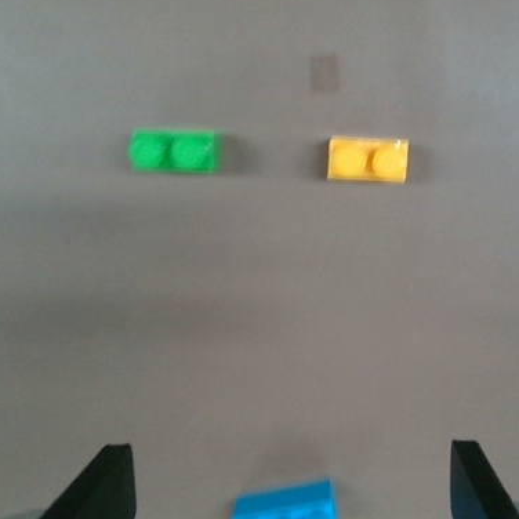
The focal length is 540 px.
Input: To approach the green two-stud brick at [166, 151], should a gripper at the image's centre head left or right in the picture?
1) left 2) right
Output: 1)
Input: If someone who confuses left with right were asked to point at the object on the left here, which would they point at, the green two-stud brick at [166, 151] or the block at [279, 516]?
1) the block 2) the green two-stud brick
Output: 1)
